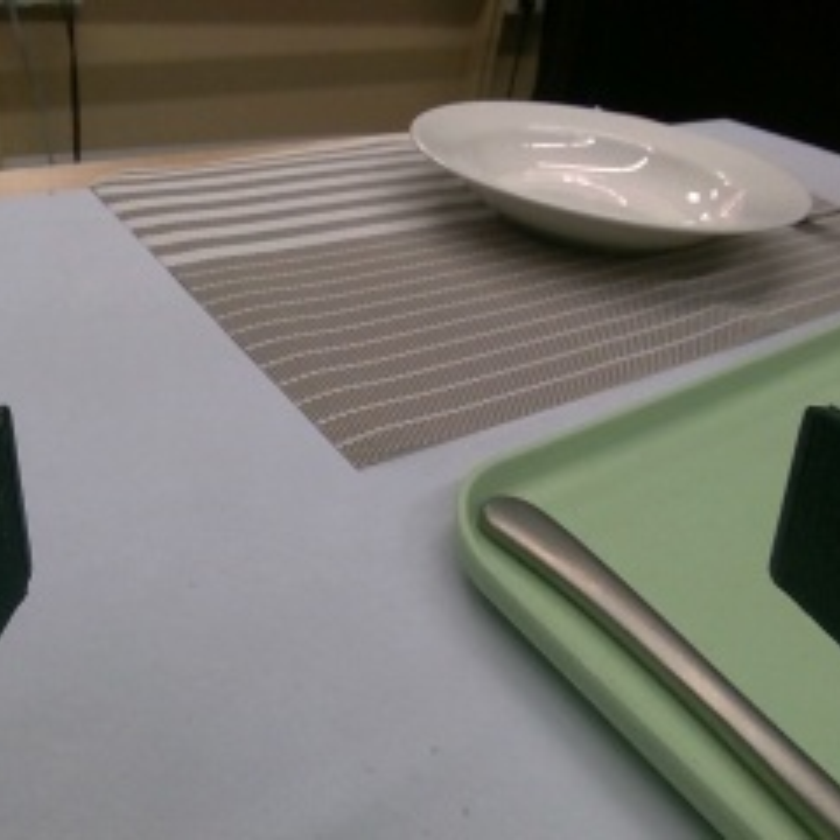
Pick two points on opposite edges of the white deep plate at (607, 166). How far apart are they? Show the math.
Real span ≈ 19.7 cm
Edges: (415, 144), (811, 216)
Span in the image = √((811 − 415)² + (216 − 144)²) = 402 px
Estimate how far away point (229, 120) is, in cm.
165.3
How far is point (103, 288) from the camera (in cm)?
31.7
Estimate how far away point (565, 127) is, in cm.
48.3
